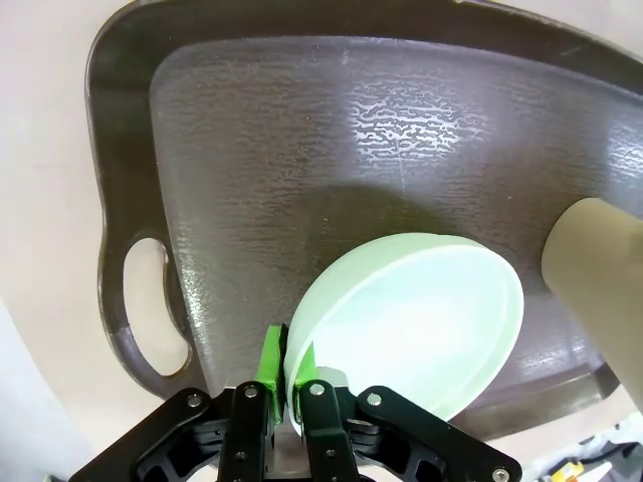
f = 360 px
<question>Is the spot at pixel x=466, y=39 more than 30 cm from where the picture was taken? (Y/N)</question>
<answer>N</answer>
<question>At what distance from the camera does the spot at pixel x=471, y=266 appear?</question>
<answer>15.1 cm</answer>
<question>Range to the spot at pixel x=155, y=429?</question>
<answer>8.7 cm</answer>
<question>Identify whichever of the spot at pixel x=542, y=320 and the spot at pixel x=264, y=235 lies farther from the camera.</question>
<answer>the spot at pixel x=542, y=320</answer>
